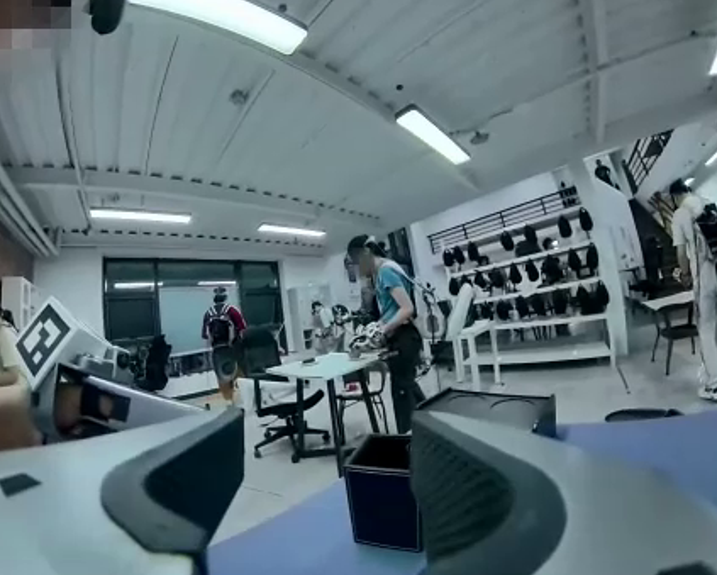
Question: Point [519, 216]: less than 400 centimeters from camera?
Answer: No

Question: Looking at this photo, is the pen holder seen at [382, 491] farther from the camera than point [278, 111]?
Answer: No

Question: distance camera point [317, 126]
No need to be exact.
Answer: Somewhere near 207 centimeters.

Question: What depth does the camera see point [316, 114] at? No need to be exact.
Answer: I'd say 193 centimeters.

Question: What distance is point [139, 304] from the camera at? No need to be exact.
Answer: The depth is 313 centimeters.

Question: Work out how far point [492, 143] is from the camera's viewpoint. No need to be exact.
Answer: Close to 278 centimeters.

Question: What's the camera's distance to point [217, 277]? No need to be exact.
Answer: About 408 centimeters from the camera.

